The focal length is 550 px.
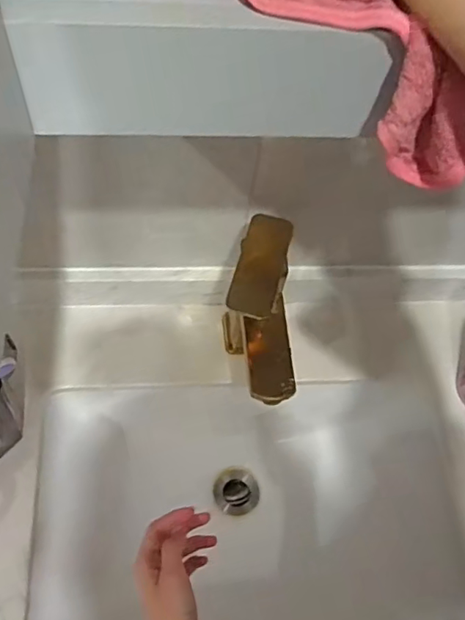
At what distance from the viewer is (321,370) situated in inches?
25.65

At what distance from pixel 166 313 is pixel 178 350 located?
4.6 centimetres

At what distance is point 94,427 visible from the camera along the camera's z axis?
2.072 ft

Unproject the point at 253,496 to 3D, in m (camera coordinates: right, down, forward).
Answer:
(0.027, 0.247, 0.710)

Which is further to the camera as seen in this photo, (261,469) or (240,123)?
(261,469)

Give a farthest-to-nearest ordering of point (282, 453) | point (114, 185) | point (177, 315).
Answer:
point (282, 453) > point (177, 315) > point (114, 185)

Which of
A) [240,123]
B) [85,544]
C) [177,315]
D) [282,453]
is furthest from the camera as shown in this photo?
[282,453]

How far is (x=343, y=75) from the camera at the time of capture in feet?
0.949

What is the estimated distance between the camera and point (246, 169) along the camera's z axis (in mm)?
493

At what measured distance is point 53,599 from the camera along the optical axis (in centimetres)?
50.6

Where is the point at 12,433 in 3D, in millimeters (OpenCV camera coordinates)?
(-220, 124, 532)

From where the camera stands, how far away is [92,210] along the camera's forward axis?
1.712 feet

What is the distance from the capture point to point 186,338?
2.055 ft

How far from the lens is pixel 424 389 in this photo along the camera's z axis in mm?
617

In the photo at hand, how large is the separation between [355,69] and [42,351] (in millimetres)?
440

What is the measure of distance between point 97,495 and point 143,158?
369mm

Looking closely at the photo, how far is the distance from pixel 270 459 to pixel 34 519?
309 mm

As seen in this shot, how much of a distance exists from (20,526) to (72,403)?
15.2 centimetres

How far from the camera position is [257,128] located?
302 mm

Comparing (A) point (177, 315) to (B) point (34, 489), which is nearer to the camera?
(B) point (34, 489)

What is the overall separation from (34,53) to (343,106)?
0.154 metres

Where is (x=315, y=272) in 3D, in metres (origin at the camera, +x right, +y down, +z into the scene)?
(0.092, -0.041, 0.630)

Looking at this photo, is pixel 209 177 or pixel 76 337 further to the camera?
pixel 76 337
